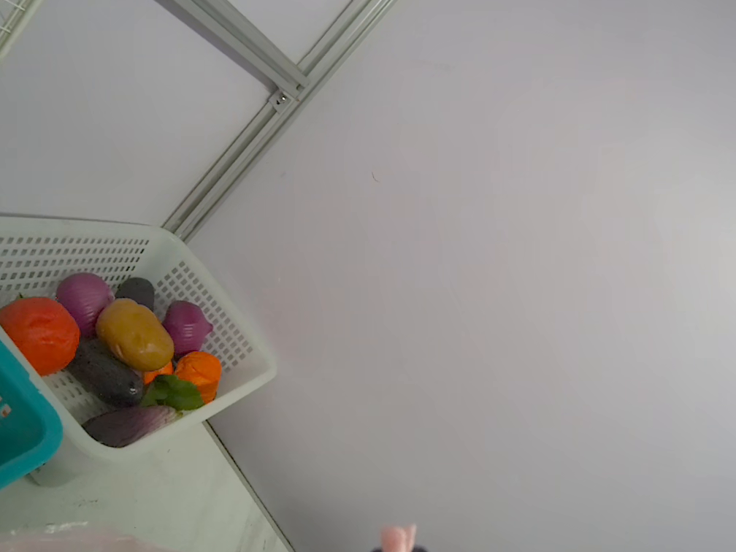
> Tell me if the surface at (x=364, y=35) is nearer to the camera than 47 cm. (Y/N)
N.
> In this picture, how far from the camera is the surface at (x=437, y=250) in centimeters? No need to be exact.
Approximately 66 cm.
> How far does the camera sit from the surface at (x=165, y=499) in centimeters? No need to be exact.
Approximately 56 cm.
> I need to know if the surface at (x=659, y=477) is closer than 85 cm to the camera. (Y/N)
Y.
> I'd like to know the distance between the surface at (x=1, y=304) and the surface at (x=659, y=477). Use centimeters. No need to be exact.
Approximately 77 cm.
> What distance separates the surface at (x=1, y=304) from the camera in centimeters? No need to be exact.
Approximately 56 cm.
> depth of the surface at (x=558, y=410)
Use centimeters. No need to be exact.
Approximately 60 cm.
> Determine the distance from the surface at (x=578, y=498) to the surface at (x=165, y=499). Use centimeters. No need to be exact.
Approximately 49 cm.
